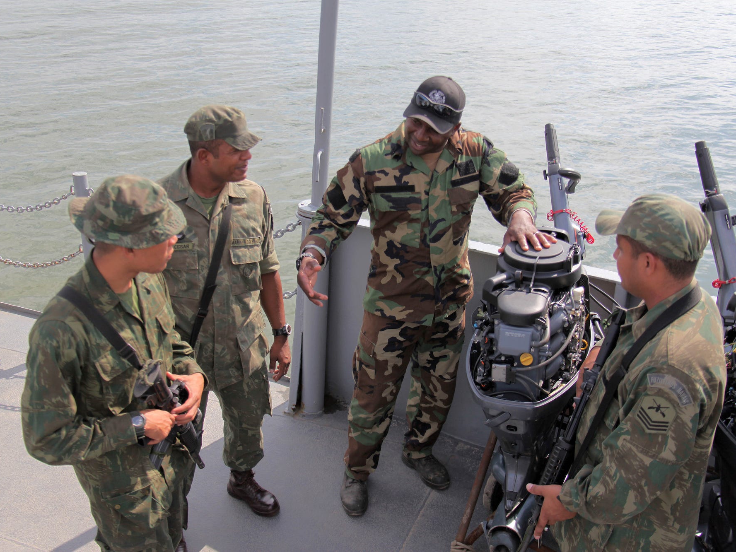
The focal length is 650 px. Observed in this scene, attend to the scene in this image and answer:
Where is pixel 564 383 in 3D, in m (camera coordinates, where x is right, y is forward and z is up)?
(0.71, 2.31, -0.39)

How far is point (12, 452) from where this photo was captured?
3.48 metres

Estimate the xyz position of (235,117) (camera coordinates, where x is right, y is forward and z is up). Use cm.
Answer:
(-51, 250, 61)

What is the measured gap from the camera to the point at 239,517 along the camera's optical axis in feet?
10.1

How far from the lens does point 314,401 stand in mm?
3783

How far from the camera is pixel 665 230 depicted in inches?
66.7

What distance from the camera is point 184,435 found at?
2237 millimetres

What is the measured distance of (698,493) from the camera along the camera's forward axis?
6.04 ft

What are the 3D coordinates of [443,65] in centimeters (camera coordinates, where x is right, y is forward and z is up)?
(194, 1651, 540)

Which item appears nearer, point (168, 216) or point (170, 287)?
point (168, 216)

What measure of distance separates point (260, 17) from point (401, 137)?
21.8m

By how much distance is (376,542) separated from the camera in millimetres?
2945

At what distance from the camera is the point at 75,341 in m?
1.82

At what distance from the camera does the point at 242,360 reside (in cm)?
280

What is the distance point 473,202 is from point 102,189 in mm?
1601

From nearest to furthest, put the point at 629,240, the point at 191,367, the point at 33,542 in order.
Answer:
the point at 629,240
the point at 191,367
the point at 33,542

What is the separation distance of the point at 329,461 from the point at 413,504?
536 millimetres

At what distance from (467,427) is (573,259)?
1.46 metres

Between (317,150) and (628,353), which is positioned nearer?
(628,353)

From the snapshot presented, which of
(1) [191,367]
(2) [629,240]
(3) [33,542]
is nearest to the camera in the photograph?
(2) [629,240]

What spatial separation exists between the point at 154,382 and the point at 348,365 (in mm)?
1917

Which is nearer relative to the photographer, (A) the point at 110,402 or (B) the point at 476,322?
(A) the point at 110,402

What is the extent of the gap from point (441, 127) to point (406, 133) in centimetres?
19
